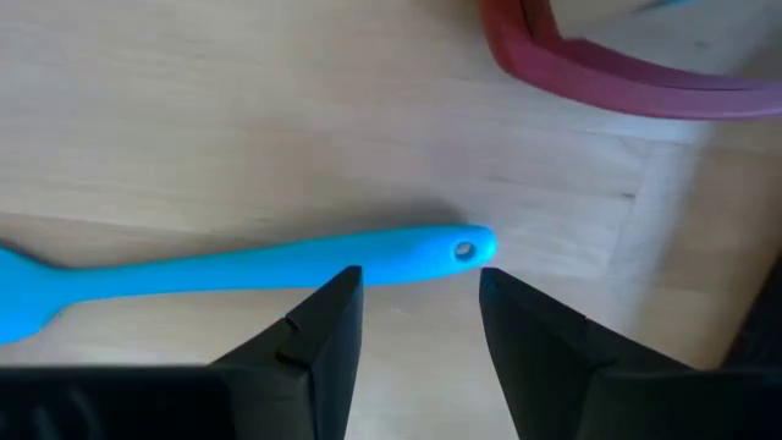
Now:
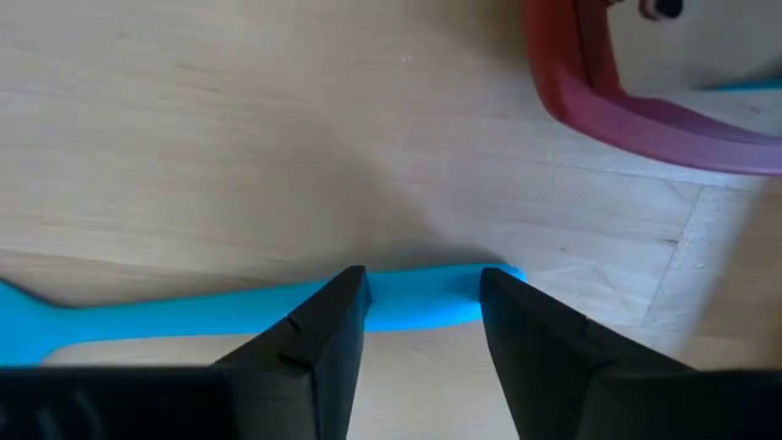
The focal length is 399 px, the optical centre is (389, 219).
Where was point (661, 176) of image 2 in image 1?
[615, 134]
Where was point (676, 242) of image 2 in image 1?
[633, 197]
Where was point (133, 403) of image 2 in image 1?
on the gripper
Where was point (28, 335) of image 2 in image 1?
[32, 297]
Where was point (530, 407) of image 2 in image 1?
on the gripper
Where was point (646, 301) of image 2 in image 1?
[608, 254]
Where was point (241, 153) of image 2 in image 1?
[228, 118]
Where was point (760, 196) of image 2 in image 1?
[705, 150]
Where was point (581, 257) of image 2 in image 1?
[545, 212]
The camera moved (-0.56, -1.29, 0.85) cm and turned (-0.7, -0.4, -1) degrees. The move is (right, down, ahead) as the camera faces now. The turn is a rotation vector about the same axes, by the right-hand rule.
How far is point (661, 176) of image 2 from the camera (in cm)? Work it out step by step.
Match in image 1: (615, 134)
Lens distortion: small
Without the rotation = (615, 134) rotated by (0.7, 0.4, 1) degrees = (621, 133)
Parallax in y = 133 - 176 = -43 px
Pixels from centre = 133 - 219 = -86 px
Depth = (focal length * move down - pixels from centre * move ahead) / parallax = (399 * (-1.29) - (-86) * 0.85) / (-43) = (-514.71 - (-73.1)) / (-43) = -441.61 / (-43) = 10.3 cm
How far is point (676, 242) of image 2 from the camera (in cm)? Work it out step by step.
Match in image 1: (633, 197)
Lens distortion: small
Without the rotation = (633, 197) rotated by (0.7, 0.4, 1) degrees = (637, 196)
Parallax in y = 196 - 242 = -46 px
Pixels from centre = 196 - 219 = -23 px
Depth = (focal length * move down - pixels from centre * move ahead) / parallax = (399 * (-1.29) - (-23) * 0.85) / (-46) = (-514.71 - (-19.55)) / (-46) = -495.16 / (-46) = 10.8 cm
